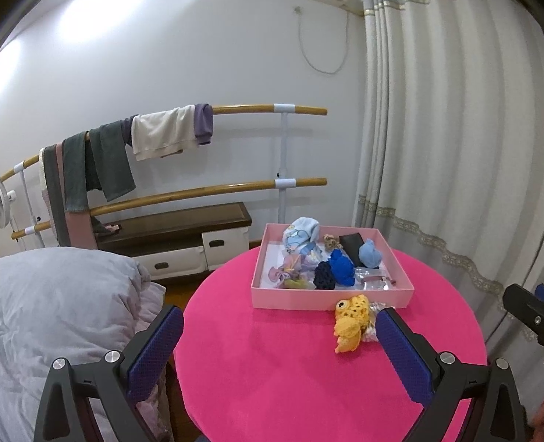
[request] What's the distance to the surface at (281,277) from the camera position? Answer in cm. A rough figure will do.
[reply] 43 cm
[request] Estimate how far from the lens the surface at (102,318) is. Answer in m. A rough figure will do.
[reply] 0.39 m
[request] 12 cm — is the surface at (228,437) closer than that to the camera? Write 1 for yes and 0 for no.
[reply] 0
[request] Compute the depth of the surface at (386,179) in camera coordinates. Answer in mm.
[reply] 1509 mm
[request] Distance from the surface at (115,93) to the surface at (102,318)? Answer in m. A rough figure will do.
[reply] 1.50 m
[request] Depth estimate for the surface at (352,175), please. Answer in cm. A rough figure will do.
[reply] 194 cm
